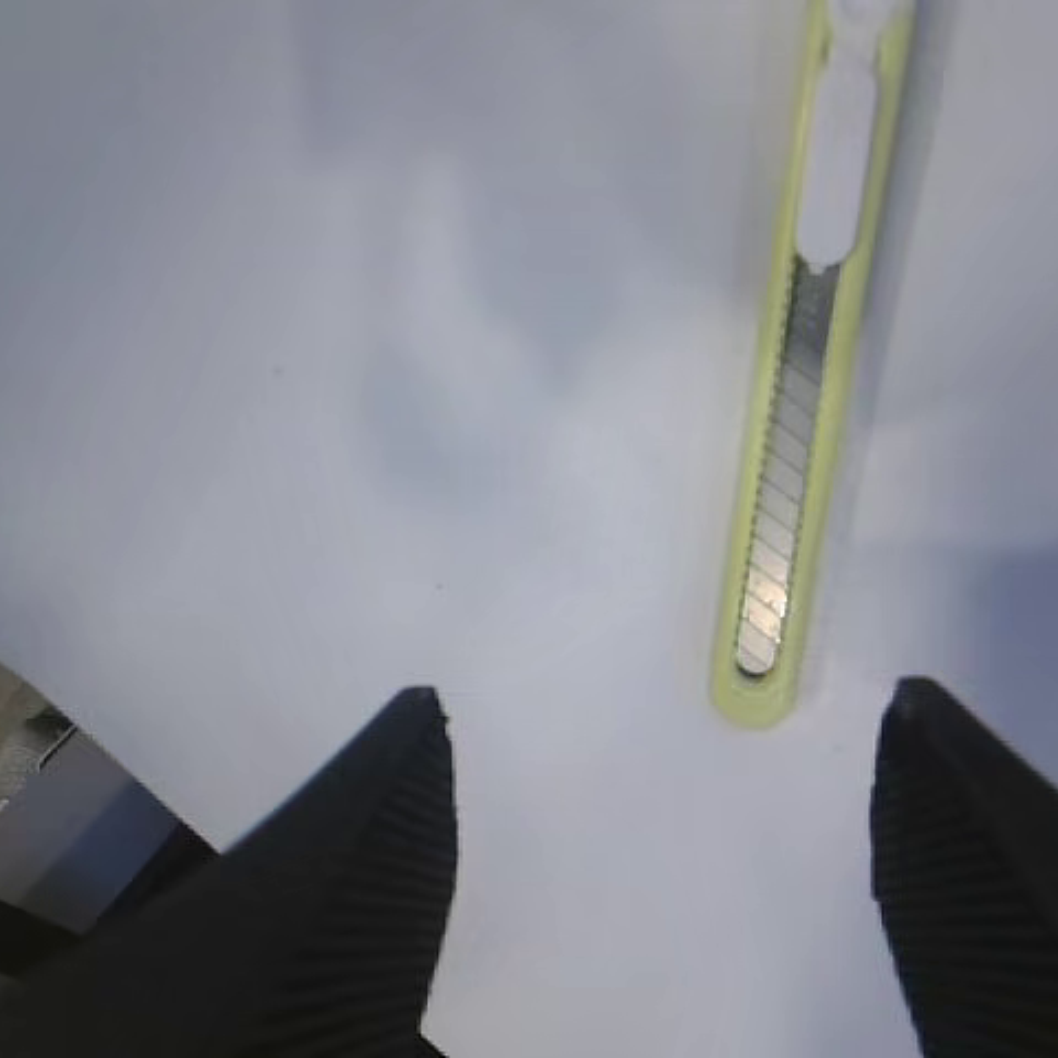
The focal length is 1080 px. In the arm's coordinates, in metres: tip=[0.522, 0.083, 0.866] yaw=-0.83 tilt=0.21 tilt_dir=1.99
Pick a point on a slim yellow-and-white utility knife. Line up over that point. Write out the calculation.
Slim yellow-and-white utility knife: pixel (860, 38)
Spot straight below the gripper: (724, 503)
Error right in the image ≈ 0.017 m
Error up in the image ≈ 0.071 m
Image right, in the arm's axes = (cos(yaw), sin(yaw)) = (cos(-0.83), sin(-0.83)) = (0.675, -0.738)
Image up, in the arm's axes = (-sin(yaw), cos(yaw)) = (0.738, 0.675)
Move = error right × image right + error up × image up = 0.017 × (0.675, -0.738) + 0.071 × (0.738, 0.675) = (0.064, 0.035) m
New position = tip + move = (0.522, 0.083) + (0.064, 0.035) = (0.586, 0.118) m
Length of the move = √(0.064² + 0.035²) = 0.073 m
Lined up already (within 0.02 m)? 0.073 ≥ 0.02, so no
